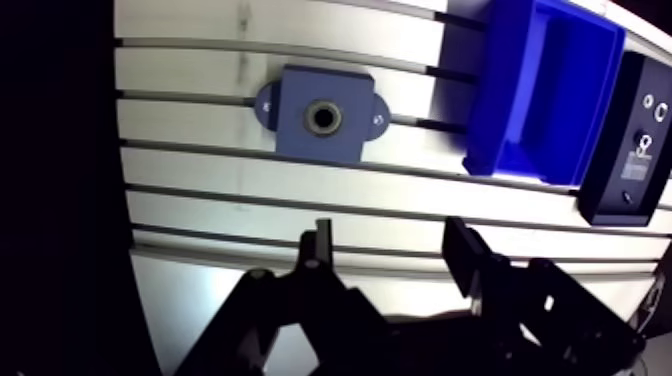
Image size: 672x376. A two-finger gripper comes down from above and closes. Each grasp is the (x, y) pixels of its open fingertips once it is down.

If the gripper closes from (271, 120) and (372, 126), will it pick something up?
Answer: Yes

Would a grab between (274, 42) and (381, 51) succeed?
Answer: No

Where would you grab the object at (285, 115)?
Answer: [[272, 104], [374, 117]]

